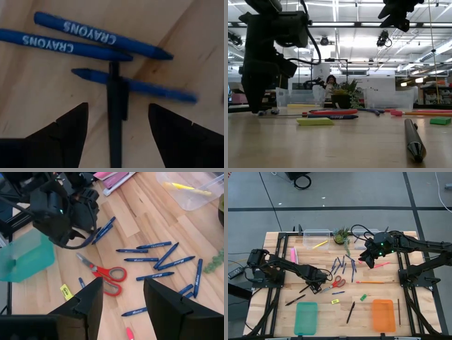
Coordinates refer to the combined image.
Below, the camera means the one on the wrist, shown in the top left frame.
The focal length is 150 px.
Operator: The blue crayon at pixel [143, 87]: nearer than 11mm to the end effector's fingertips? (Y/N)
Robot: N.
